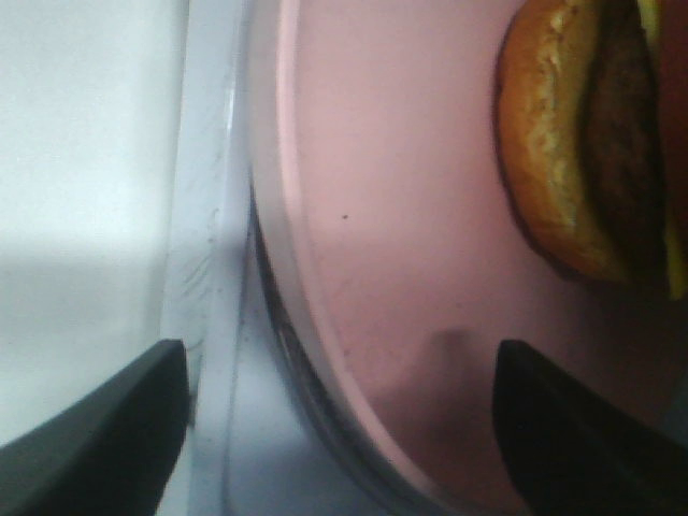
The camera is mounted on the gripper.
How far is the surface at 96,234 from me, looking through this camera?
a) 0.09 m
b) 0.26 m
c) 0.15 m
d) 0.05 m
Answer: c
Straight-line distance, the surface at 147,492 to the surface at 630,297?
a) 0.03 m
b) 0.06 m
c) 0.18 m
d) 0.10 m
Answer: c
Estimate depth: the surface at 198,191.
a) 0.06 m
b) 0.13 m
Answer: b
how far between the surface at 96,234 and the surface at 612,87
a) 0.32 m
b) 0.15 m
Answer: b
Which sits closer to the camera, the surface at 405,266 or the surface at 270,113, in this frame?
a) the surface at 405,266
b) the surface at 270,113
Answer: b
Less than 0.33 m between the lens and the surface at 630,297?
a) Yes
b) No
Answer: a
What's the camera's distance to the surface at 147,492?
a) 0.19 m
b) 0.10 m
Answer: b
Determine whether the surface at 612,87 is located at a distance greater than 0.067 m from the camera.
a) Yes
b) No
Answer: a
